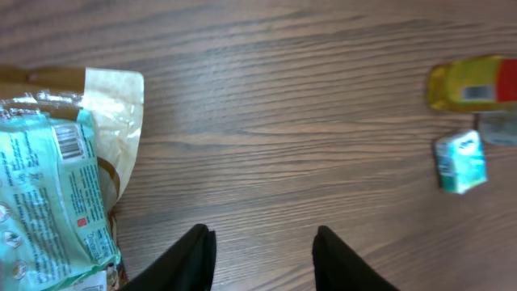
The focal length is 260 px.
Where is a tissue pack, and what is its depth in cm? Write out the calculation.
Position in the image: (460, 162)
Edge pixels: (454, 132), (466, 191)
Span in the image = √((466 - 454)² + (191 - 132)²) = 60 px
Real span ≈ 8.0 cm
Depth = focal length · real span / span in the image = 260 · 8.0 / 60 = 34.7 cm
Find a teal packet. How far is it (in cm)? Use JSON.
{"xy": [48, 194], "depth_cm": 17.4}
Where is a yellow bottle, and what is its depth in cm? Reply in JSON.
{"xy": [473, 83], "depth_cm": 28.6}
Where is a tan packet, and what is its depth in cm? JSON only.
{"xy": [117, 105], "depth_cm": 21.9}
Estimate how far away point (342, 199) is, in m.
0.315
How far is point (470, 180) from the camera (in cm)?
34.5
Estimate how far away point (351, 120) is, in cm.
30.6
